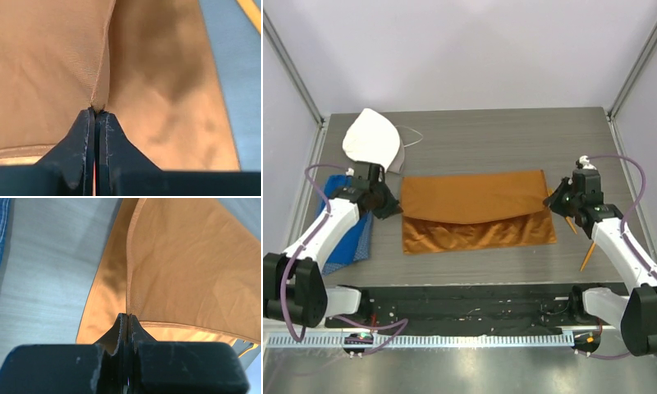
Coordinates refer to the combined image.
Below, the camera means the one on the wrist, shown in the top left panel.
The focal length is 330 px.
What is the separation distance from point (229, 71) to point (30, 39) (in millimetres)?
152

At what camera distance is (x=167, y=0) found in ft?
0.727

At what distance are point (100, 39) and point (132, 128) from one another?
0.228 ft

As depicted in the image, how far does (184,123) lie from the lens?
23.3 centimetres

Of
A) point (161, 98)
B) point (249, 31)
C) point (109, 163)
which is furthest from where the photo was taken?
point (161, 98)

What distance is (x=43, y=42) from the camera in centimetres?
24.7

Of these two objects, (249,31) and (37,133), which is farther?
(37,133)

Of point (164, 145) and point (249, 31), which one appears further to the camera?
point (164, 145)

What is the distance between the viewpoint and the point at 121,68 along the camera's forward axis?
0.235m

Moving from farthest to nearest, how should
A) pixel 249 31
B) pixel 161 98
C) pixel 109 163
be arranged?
1. pixel 161 98
2. pixel 249 31
3. pixel 109 163

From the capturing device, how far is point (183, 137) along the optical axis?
0.234 metres

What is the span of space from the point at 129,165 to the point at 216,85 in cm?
15.5

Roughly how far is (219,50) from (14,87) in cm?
16.1

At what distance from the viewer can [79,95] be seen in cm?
23.4

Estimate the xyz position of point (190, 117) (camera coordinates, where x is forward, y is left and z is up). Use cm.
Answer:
(23.2, -4.1, -1.3)

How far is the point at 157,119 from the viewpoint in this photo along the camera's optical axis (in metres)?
0.237

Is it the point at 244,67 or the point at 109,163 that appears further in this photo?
the point at 244,67

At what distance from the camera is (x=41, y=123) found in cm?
25.1

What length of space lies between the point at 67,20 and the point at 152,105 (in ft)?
0.293

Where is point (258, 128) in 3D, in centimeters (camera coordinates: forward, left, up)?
(22.3, -8.5, -2.0)

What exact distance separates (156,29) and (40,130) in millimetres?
118

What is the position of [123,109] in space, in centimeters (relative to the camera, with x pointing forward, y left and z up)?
(24.1, 0.5, -0.8)

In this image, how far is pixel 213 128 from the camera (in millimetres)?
229
